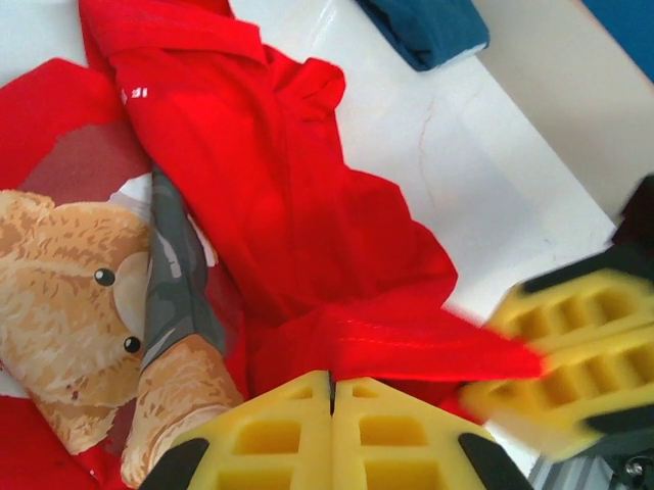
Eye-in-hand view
Question: Tell me whether the red inside-out t-shirt located at 306,225 is closer to the camera than the navy t-shirt located at 424,25. Return a boolean.
Answer: True

Question: I want to know how far pixel 613,201 is from the camera. In inches, please.
Answer: 25.0

Question: Order pixel 519,164 and pixel 585,167 by distance to the camera: which is closest?
Answer: pixel 519,164

Question: Which is nearer in depth, pixel 337,371 or pixel 467,189?
Answer: pixel 337,371

Question: Which one's further back, pixel 58,127 or pixel 565,92?
Answer: pixel 565,92

Question: What is the direct line distance between the red inside-out t-shirt located at 306,225 and the navy t-shirt located at 424,25 in inches?
Answer: 14.4

